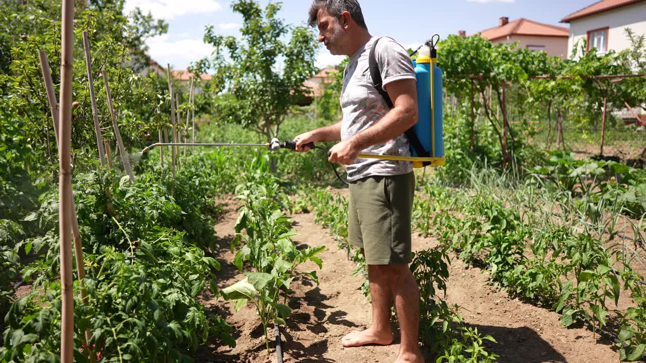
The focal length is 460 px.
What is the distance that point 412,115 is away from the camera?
7.08 feet

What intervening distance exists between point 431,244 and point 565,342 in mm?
1779

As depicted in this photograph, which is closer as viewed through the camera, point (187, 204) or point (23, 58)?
point (23, 58)

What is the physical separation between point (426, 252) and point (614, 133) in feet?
33.9

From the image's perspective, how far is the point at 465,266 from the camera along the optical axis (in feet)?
13.0

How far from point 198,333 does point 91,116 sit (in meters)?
2.05

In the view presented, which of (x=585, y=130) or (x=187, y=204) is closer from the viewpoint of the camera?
(x=187, y=204)

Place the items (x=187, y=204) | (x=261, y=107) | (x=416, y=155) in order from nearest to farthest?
(x=416, y=155), (x=187, y=204), (x=261, y=107)

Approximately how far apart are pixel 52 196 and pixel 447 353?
2127mm

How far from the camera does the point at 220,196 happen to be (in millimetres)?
6992

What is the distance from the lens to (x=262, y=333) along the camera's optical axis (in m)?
2.96

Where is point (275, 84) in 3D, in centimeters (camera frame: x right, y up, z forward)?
(-87, 178, 842)

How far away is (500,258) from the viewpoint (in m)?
3.43

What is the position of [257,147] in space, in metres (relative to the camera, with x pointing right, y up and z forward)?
(-1.29, 0.67, 9.09)

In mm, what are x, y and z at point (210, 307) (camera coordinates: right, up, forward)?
(-805, -907, 3301)

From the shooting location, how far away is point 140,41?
12.7 meters

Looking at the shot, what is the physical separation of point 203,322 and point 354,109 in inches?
50.3

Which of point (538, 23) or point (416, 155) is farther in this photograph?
point (538, 23)

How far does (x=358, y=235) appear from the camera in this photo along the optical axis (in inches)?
104

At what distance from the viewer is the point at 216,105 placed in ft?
29.0

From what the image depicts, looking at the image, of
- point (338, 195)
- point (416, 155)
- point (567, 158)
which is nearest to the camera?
point (416, 155)

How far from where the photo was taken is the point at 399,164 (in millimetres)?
2318

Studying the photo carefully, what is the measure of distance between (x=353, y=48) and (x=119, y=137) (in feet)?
6.08
